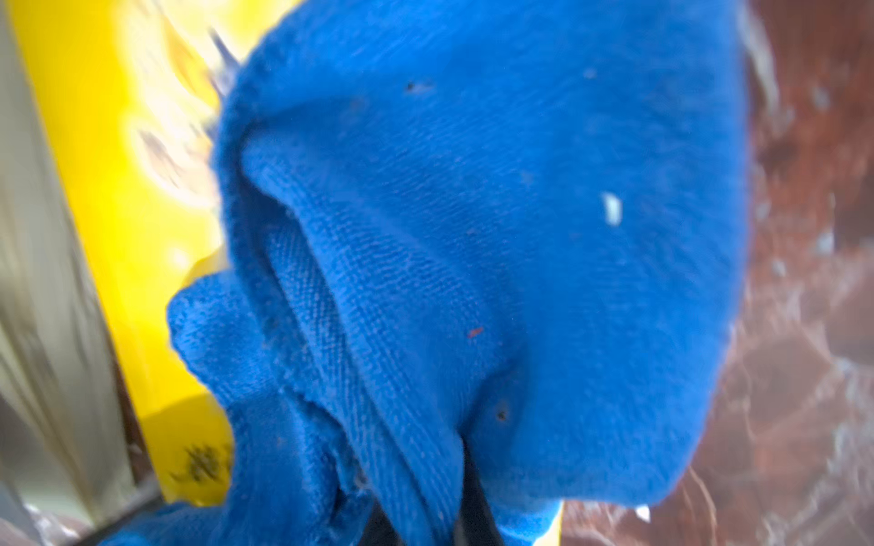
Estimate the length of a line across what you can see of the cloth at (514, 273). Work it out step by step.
True size ≈ 15.7 cm
Endpoints: (217, 273), (741, 273)
Size in the image = 741 − 217 = 524 px
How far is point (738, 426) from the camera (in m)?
0.11
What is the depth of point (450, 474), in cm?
6.9
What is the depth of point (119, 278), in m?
0.09
